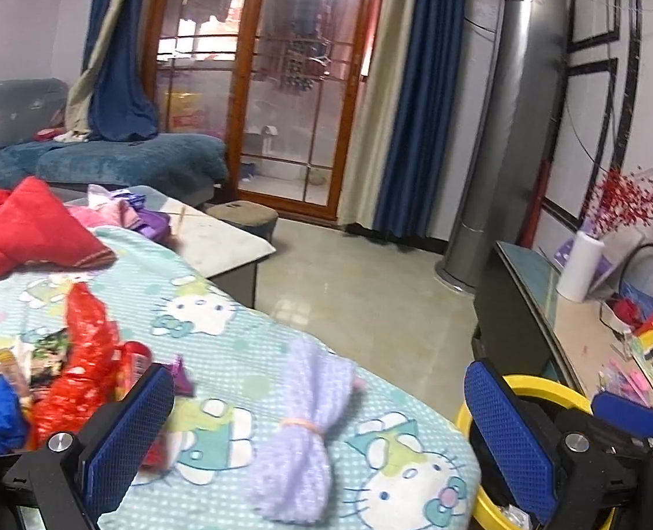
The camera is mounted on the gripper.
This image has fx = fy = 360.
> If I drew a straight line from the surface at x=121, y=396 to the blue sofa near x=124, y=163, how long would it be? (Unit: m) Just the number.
1.58
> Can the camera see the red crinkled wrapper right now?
yep
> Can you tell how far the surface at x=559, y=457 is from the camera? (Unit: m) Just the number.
0.06
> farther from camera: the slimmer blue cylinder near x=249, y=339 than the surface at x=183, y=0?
slimmer blue cylinder not found
